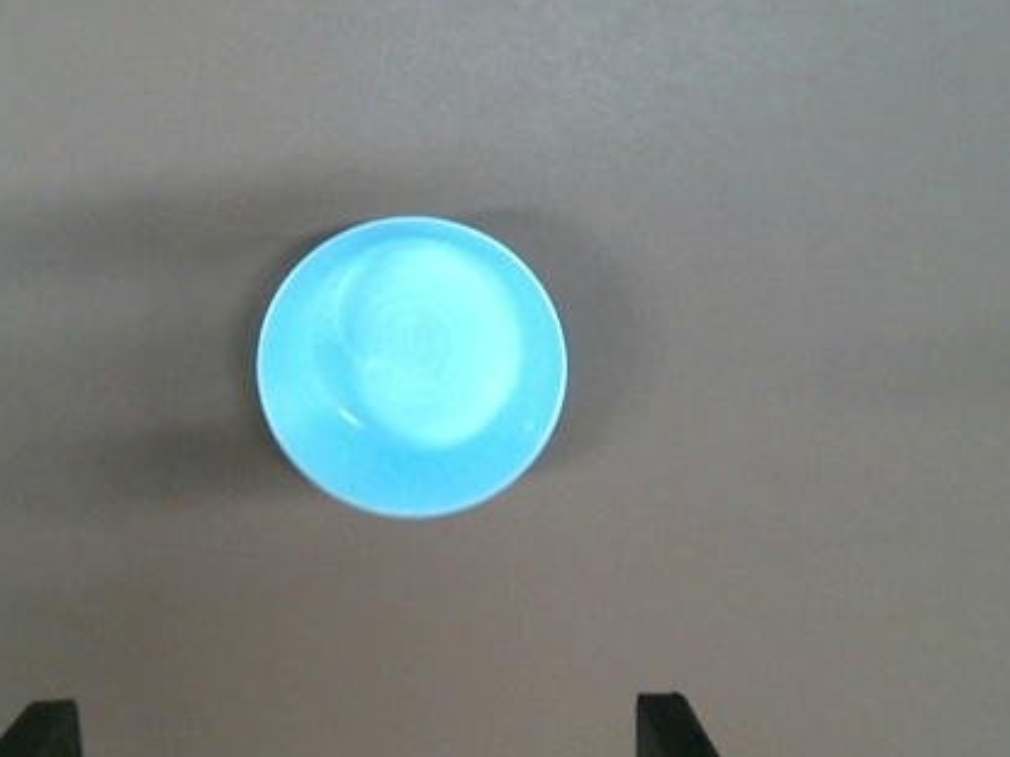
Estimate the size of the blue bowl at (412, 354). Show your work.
Real span: about 12.5 cm
Edges: (259, 367), (565, 367)
Apparent span = 565 - 259 = 306 px
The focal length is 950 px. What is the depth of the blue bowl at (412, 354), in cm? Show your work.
Distance from the camera = focal length * real span / apparent span = 950 * 12.5 / 306 = 38.8 cm
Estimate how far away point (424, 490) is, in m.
0.392
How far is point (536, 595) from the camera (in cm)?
43.4
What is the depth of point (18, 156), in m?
0.384
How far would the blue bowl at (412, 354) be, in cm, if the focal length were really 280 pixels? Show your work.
Distance from the camera = focal length * real span / apparent span = 280 * 12.5 / 306 = 11.4 cm
